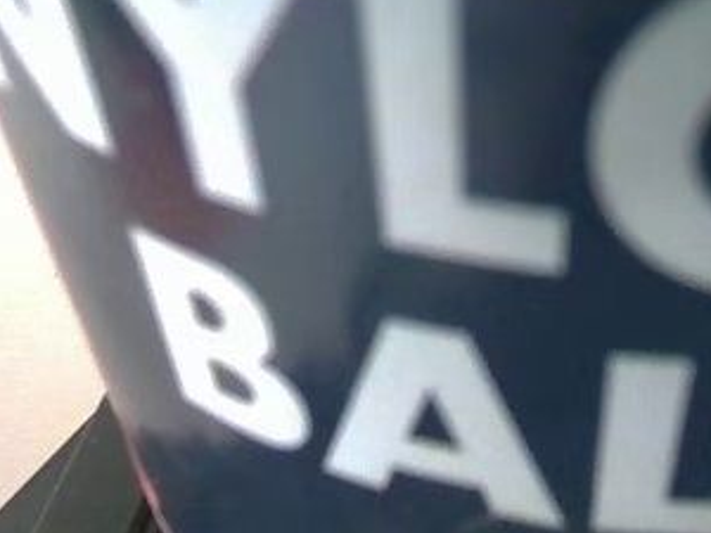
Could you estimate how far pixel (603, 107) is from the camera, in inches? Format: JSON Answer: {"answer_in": 1.4}
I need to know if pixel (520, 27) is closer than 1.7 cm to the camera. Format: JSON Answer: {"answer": false}
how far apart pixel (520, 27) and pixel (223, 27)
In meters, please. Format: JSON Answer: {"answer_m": 0.013}
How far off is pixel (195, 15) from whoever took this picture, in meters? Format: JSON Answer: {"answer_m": 0.042}
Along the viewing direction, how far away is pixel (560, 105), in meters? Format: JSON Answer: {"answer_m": 0.037}
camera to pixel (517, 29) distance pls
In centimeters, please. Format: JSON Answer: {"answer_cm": 3.6}
